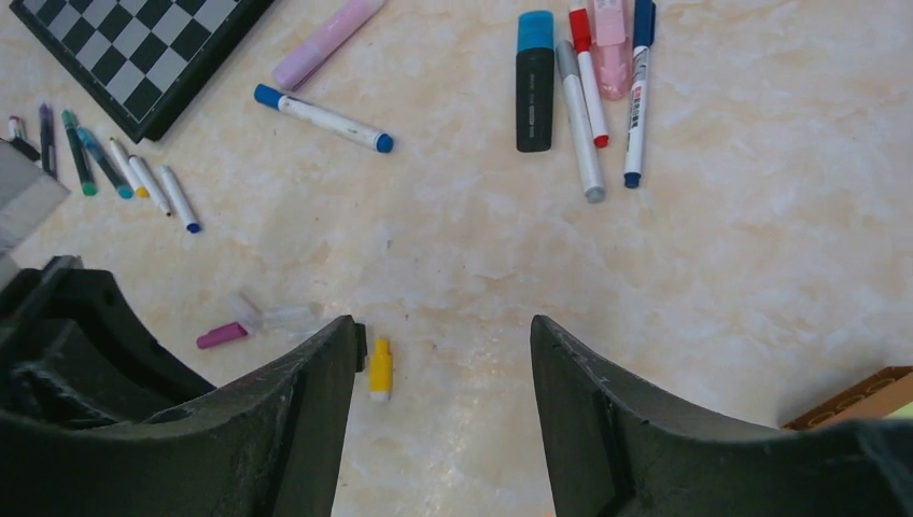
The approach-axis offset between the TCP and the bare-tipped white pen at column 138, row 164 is 26.6 cm.
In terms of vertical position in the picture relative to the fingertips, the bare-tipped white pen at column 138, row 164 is further up.
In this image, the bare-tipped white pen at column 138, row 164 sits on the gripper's left.
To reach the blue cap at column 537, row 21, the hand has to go right.
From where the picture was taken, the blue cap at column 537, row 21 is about 33.5 cm away.
